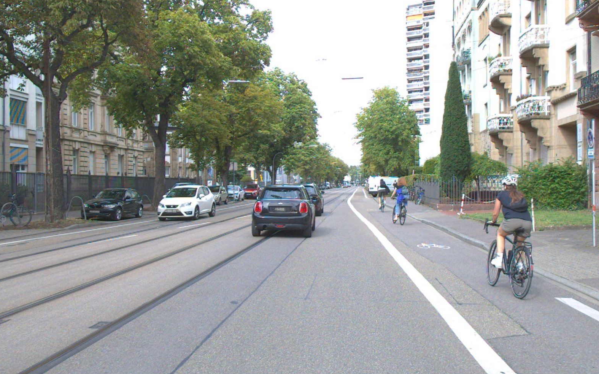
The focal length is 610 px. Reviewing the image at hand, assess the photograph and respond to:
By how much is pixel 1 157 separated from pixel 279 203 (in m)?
27.9

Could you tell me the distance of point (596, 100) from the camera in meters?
23.3

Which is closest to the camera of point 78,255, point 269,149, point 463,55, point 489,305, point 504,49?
point 489,305

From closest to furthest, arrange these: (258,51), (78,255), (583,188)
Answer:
(78,255) < (583,188) < (258,51)

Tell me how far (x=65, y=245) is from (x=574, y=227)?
13818 millimetres

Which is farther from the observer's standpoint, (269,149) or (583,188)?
(269,149)

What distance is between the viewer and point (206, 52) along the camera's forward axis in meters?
31.6

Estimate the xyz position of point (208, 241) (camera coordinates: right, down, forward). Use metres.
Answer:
(-2.34, 1.34, 15.83)

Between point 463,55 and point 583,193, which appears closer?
point 583,193

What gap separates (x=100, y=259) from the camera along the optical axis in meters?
12.2

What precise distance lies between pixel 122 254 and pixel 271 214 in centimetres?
472

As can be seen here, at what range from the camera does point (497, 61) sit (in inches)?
1538

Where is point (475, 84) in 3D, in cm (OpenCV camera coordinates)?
(1478, -817, 5104)

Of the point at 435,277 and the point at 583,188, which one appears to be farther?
the point at 583,188

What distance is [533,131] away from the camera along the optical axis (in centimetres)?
3351

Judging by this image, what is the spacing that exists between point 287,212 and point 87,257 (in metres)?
5.65

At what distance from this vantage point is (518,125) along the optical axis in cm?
3825

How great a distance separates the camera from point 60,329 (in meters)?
6.30

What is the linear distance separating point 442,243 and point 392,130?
6383 centimetres

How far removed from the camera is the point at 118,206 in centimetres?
2866

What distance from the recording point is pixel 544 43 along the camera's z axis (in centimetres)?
3097

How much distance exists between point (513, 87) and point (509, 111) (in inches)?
76.4

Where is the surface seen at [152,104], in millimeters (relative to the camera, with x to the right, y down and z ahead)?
(-7961, -4285, 33447)
